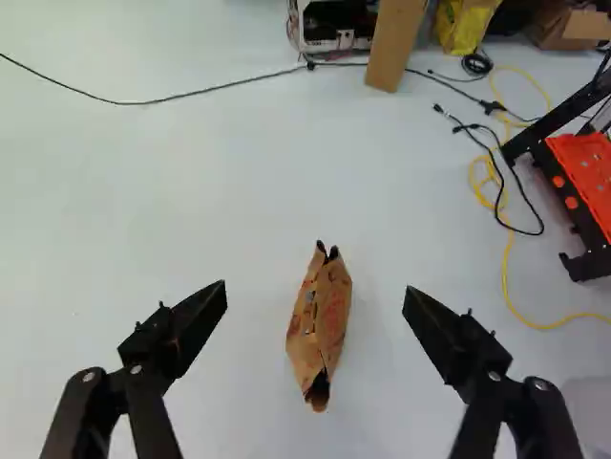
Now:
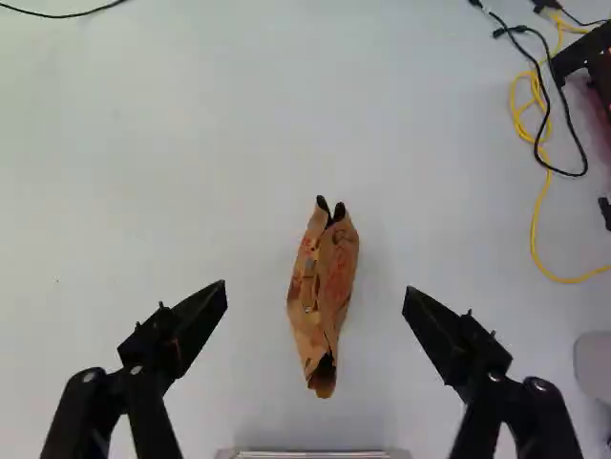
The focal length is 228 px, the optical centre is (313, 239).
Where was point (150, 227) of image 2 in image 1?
[171, 268]
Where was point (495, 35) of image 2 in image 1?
[454, 131]
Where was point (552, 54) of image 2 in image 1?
[502, 143]
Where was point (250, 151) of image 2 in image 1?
[263, 210]
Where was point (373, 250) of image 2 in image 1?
[365, 294]
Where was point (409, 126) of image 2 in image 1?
[390, 195]
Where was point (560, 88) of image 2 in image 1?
[511, 167]
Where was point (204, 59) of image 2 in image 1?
[233, 143]
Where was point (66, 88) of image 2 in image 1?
[119, 156]
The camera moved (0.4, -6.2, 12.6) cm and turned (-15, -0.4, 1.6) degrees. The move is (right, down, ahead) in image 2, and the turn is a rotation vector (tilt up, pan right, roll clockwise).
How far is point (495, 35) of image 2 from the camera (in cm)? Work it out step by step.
Same point in image 1: (454, 131)
Lens distortion: too large to triangulate
Estimated depth ≈ 87.7 cm
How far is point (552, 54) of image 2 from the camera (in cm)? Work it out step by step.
Same point in image 1: (502, 143)
Lens distortion: too large to triangulate
Estimated depth ≈ 87.1 cm
